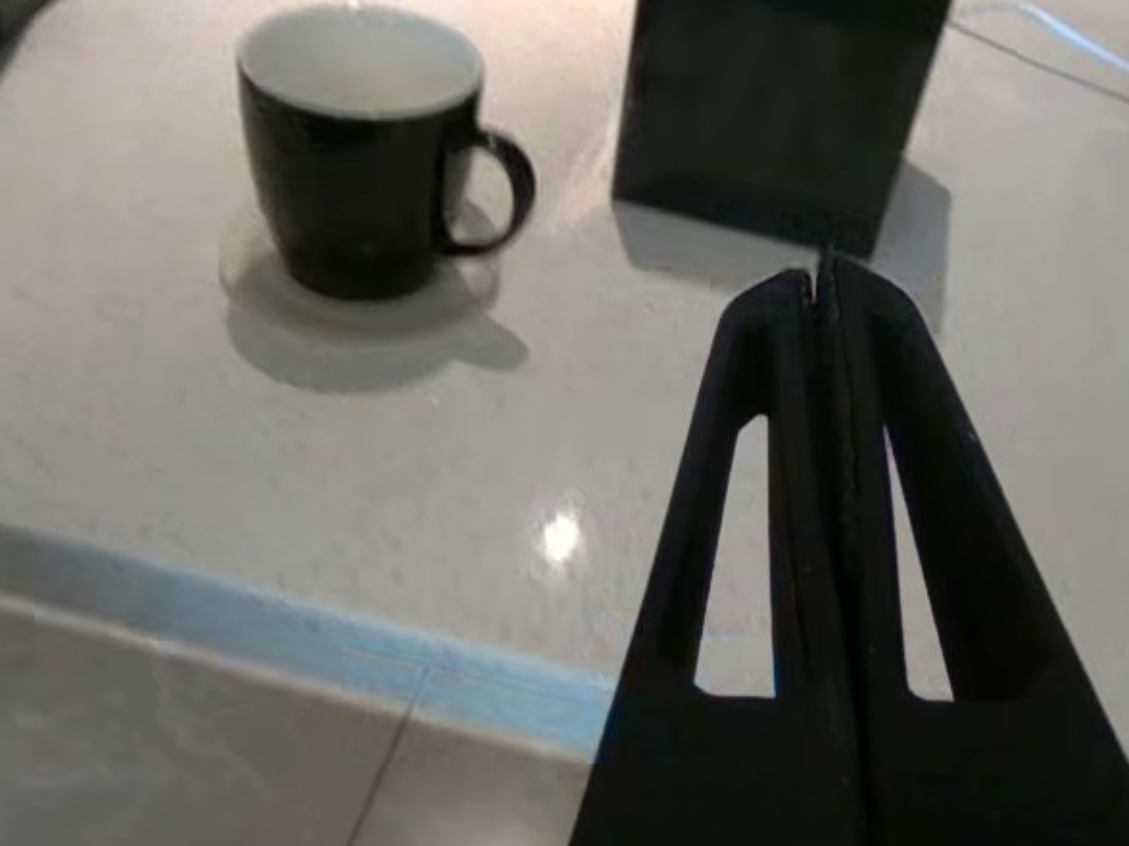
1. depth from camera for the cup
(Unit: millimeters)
441 mm
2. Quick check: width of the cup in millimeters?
99 mm
